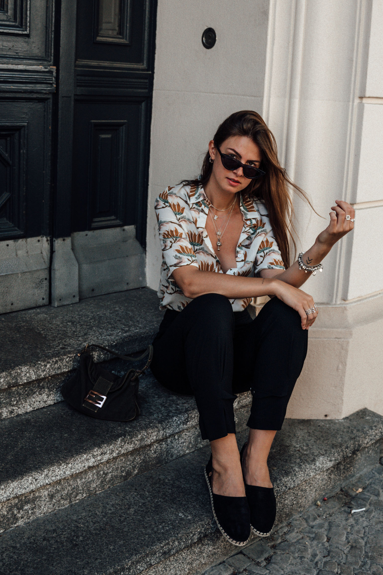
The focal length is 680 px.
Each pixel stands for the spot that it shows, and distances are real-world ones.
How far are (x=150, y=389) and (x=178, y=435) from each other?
322 mm

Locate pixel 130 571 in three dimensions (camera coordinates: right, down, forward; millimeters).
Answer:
(-207, 968, 2350)

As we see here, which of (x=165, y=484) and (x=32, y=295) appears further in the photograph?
(x=32, y=295)

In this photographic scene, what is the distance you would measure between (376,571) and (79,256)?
6.80 ft

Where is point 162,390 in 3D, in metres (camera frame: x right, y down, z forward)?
(-0.14, 0.49, 3.23)

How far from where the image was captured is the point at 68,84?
11.0 feet

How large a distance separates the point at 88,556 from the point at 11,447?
21.5 inches

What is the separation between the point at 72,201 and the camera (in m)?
3.56

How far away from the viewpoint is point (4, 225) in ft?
11.1

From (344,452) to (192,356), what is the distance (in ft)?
3.51

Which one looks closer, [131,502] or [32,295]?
[131,502]

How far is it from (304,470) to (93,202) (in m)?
1.76

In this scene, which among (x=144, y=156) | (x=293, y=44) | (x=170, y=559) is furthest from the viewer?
(x=144, y=156)

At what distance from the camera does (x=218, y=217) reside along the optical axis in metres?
3.12

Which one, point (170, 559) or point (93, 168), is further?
point (93, 168)

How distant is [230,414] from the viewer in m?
2.65

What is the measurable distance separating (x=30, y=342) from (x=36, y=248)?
1.93 feet

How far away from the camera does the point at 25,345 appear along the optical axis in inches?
121

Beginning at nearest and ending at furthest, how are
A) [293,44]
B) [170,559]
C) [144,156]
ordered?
[170,559], [293,44], [144,156]

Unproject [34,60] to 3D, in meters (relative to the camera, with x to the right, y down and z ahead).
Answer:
(-0.74, -1.08, 3.23)

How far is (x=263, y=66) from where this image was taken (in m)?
3.11

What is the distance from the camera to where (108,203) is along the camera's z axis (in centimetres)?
374

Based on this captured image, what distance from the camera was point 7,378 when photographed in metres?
2.82
